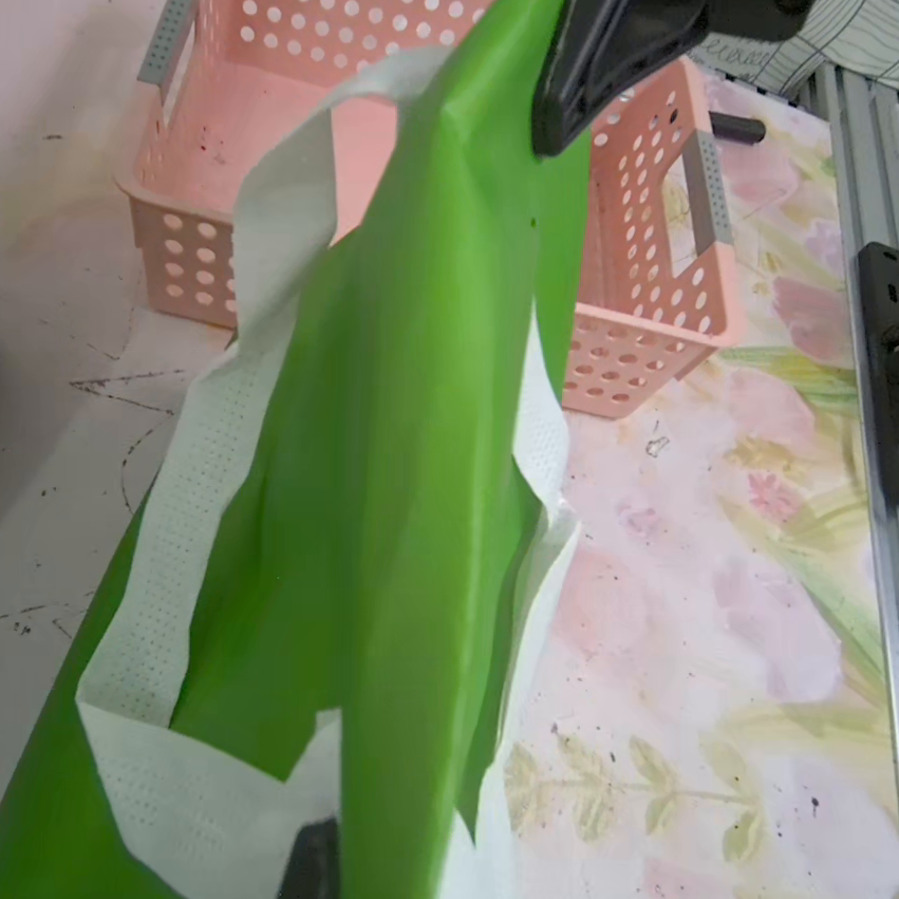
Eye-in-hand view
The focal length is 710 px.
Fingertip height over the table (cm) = 20.5
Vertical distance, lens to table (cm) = 31.1
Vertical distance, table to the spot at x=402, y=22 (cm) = 5.5
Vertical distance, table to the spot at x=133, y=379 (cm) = 0.0
